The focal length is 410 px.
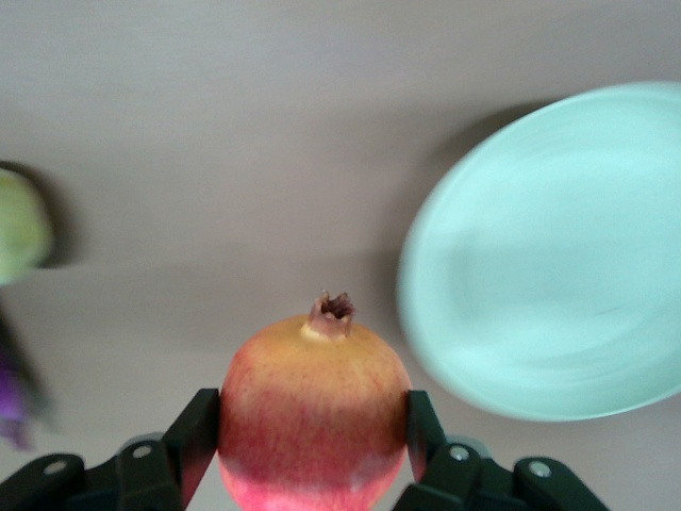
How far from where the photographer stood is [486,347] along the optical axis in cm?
29.6

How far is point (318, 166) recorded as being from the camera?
0.26m

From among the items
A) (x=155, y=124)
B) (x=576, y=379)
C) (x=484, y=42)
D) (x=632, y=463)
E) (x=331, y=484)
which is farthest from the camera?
(x=632, y=463)

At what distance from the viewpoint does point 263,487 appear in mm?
122

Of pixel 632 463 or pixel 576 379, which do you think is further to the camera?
pixel 632 463

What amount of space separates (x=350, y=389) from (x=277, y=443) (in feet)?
0.09

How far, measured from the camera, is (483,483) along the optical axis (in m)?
0.10

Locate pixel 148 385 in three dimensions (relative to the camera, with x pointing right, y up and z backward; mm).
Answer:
(-163, -108, -342)

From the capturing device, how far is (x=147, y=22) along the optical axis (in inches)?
9.40

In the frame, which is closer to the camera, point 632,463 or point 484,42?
point 484,42

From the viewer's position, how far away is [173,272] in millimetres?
300

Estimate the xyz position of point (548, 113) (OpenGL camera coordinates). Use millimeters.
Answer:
(109, 77, -218)

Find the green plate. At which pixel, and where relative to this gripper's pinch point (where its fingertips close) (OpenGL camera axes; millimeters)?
[553,267], offset (151, 53, -109)

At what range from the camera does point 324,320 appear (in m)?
0.14

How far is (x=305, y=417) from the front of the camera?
123mm

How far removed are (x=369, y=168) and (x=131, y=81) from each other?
15.7cm

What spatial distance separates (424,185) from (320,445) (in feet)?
0.60

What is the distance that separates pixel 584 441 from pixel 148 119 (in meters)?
0.40
